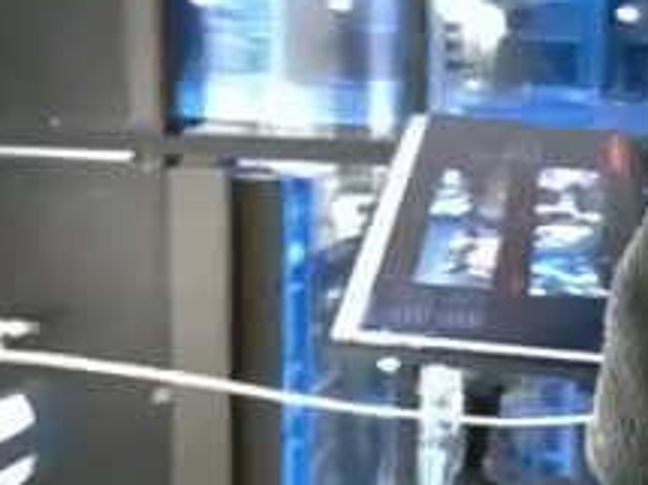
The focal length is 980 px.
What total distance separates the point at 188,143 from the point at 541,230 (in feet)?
6.91

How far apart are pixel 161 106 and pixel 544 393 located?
2.28 m

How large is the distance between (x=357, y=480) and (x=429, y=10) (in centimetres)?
155.1

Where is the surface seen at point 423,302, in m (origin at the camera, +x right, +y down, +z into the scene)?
(0.113, 0.068, 1.101)

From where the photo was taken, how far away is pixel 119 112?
3233 mm

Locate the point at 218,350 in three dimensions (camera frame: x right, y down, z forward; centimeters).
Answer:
(-31.7, 34.5, 317.8)

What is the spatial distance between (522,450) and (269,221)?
6.478 ft

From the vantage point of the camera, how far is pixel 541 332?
1042mm

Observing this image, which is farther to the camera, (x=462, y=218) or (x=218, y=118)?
(x=218, y=118)

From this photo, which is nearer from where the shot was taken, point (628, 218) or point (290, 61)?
point (628, 218)

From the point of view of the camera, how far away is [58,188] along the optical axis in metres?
3.29

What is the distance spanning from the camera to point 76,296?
330.2cm

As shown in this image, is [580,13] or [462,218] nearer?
[462,218]

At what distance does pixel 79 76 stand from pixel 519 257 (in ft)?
7.69

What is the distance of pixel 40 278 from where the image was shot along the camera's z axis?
3.33 meters

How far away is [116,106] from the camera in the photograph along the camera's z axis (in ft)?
10.60

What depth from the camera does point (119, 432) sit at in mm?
3267

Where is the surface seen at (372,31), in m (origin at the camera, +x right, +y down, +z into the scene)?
(0.162, -0.647, 3.130)

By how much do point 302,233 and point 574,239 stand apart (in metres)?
1.99

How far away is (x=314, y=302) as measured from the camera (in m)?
3.15

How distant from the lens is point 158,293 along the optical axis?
10.617 ft
